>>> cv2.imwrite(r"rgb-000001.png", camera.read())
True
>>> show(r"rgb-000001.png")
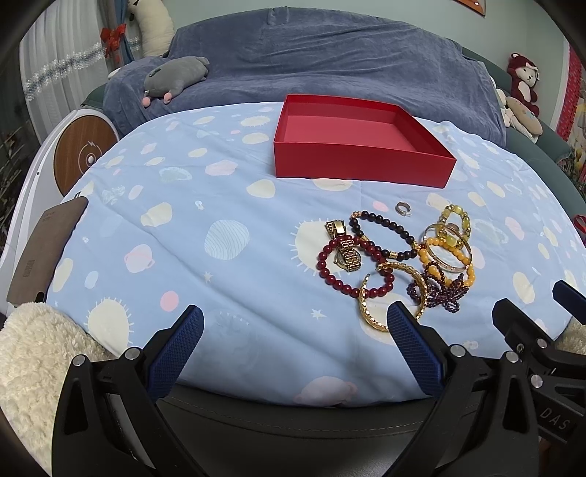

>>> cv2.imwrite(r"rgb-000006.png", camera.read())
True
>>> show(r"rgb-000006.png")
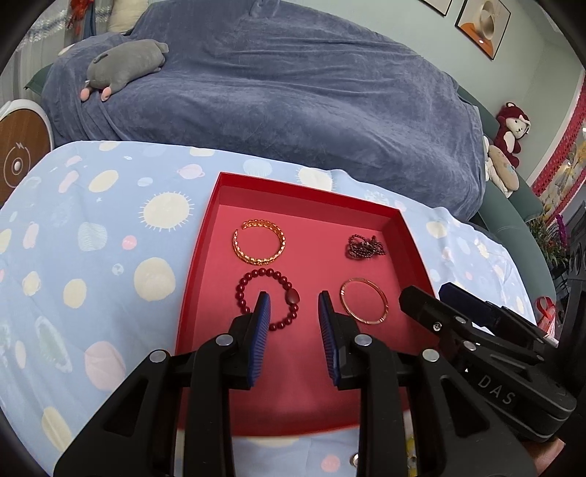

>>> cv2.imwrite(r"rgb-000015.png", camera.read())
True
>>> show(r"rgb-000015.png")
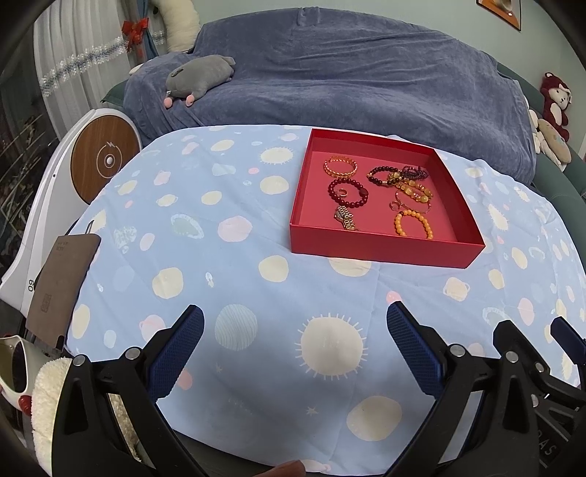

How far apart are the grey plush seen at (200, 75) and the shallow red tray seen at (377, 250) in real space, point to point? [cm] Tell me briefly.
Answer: approx 115 centimetres
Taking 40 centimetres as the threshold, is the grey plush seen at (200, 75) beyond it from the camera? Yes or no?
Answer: yes
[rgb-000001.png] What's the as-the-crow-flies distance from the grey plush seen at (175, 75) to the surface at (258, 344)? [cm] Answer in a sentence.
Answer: It comes to 126 centimetres.
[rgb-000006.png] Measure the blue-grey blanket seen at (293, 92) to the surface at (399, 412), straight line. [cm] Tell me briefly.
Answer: Around 99 centimetres, point to point.
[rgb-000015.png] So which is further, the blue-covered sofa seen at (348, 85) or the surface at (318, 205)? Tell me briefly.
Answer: The blue-covered sofa seen at (348, 85), by depth.
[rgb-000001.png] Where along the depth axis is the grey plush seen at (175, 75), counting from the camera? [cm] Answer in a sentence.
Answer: Its depth is about 81 centimetres.
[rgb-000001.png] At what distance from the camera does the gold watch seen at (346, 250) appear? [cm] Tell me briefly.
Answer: Somewhere near 19 centimetres.
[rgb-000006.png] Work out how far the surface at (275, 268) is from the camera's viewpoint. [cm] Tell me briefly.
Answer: 23 centimetres or so.
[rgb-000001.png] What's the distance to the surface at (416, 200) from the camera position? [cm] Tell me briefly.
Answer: Depth: 25 centimetres.
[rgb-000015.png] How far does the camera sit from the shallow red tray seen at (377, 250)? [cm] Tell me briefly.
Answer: Depth: 23 centimetres.
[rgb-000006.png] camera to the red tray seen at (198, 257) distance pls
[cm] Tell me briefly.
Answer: Depth: 18 centimetres.
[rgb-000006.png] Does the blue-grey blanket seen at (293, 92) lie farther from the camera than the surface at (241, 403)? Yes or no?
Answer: yes
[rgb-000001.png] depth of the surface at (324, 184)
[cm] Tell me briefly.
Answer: Roughly 26 centimetres from the viewpoint.
